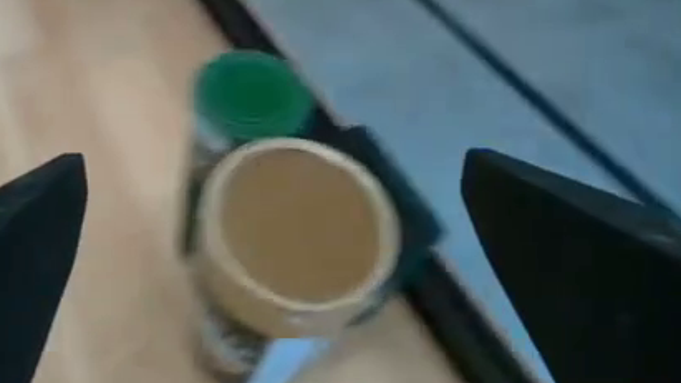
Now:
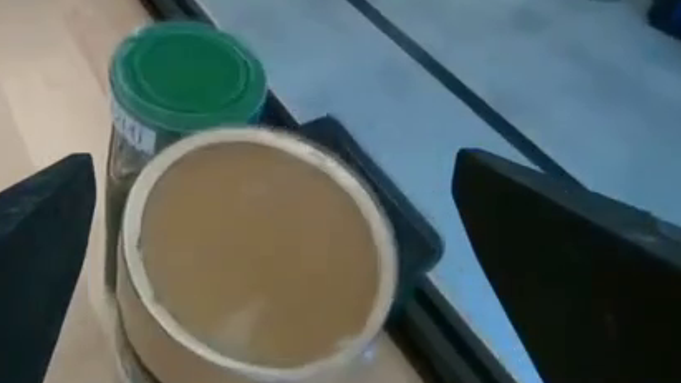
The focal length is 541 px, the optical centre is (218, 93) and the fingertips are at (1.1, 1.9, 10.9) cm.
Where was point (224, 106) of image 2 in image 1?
[275, 121]
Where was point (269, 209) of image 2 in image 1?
[305, 197]
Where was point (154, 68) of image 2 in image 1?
[226, 89]
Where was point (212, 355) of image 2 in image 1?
[260, 289]
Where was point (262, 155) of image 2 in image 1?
[302, 158]
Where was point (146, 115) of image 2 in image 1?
[218, 123]
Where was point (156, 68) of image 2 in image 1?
[228, 89]
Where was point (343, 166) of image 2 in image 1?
[363, 168]
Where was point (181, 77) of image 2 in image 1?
[244, 98]
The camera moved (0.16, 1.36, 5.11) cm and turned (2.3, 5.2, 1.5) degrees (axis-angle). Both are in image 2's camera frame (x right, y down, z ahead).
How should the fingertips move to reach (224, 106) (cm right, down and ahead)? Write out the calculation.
Match in image 1: (275, 121)
Lens distortion: small
With the camera's turn undone = (275, 121) rotated by (-2.3, -5.2, -1.5) degrees = (227, 142)
Parallax in y = 142 − 106 = 36 px
Pixels from centre = 142 − 93 = 49 px
Depth = (focal length × move down − pixels from centre × move ahead) / parallax = (541 × 1.36 − 49 × 5.11) / 36 = (735.76 − 250.39) / 36 = 485.37 / 36 = 13.5 cm
Right of the camera = (x − centre x) × depth / focal length = (224 − 218) × 13.5 / 541 = 0.1 cm
Down from the camera = (y − centre y) × depth / focal length = (106 − 93) × 13.5 / 541 = 0.3 cm
From the fingertips = (right, down, depth) − fingertips = (0.1, 0.3, 13.5) − (1.1, 1.9, 10.9) = (-1.0, -1.6, 2.6) cm
If I closed now, would that point be between the fingertips? no
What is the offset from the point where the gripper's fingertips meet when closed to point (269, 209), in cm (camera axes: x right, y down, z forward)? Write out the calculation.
Match in image 1: (305, 197)
Lens distortion: small
With the camera's turn undone = (305, 197) rotated by (-2.3, -5.2, -1.5) degrees = (259, 217)
Parallax in x = 259 − 269 = -10 px
Pixels from centre = 259 − 218 = 41 px
Depth = (focal length × move right − pixels from centre × move ahead) / parallax = (541 × 0.16 − 41 × 5.11) / (-10) = (86.56 − 209.51) / (-10) = -122.95 / (-10) = 12.3 cm
Right of the camera = (x − centre x) × depth / focal length = (269 − 218) × 12.3 / 541 = 1.2 cm
Down from the camera = (y − centre y) × depth / focal length = (209 − 93) × 12.3 / 541 = 2.6 cm
From the fingertips = (right, down, depth) − fingertips = (1.2, 2.6, 12.3) − (1.1, 1.9, 10.9) = (0.1, 0.7, 1.4) cm
If I closed now, would that point be between the fingertips? maybe
